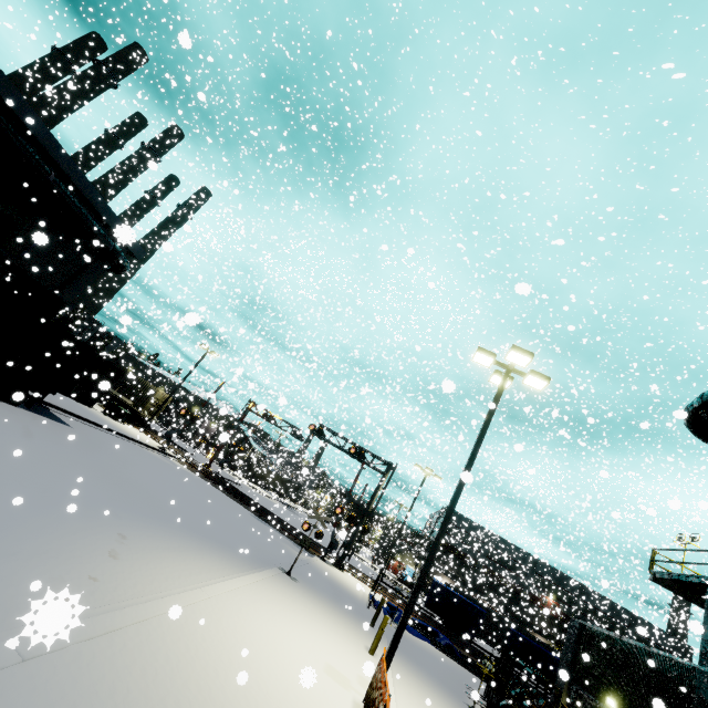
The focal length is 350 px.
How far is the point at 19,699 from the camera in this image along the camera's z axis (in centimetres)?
346

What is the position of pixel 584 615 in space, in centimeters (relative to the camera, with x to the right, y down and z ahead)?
(3773, 4280, 5791)

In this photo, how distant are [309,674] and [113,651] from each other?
3071 millimetres

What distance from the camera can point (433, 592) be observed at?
83.5 feet

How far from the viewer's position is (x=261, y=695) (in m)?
5.94

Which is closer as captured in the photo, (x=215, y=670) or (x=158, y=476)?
(x=215, y=670)

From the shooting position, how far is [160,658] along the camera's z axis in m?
5.28

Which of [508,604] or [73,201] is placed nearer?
[73,201]

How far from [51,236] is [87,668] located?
23.7 m

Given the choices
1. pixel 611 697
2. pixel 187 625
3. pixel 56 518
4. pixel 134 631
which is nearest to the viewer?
pixel 134 631

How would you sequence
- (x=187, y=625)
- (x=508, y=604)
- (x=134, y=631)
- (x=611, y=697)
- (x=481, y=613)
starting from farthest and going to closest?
(x=508, y=604) → (x=481, y=613) → (x=611, y=697) → (x=187, y=625) → (x=134, y=631)

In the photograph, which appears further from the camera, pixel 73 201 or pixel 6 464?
pixel 73 201

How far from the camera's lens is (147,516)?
481 inches

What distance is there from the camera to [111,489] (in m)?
12.5

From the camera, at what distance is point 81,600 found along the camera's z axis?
5.93 m

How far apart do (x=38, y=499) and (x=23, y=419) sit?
816cm

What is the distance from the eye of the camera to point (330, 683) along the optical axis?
26.0 ft

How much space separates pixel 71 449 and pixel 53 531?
8.50 metres

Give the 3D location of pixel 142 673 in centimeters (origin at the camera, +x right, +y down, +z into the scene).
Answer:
(-286, 430, 477)

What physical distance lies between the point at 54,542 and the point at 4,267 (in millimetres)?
19324

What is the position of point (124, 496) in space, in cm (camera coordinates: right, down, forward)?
(-826, 512, 1274)

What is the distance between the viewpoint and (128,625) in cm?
554

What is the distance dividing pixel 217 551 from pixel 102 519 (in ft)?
16.2
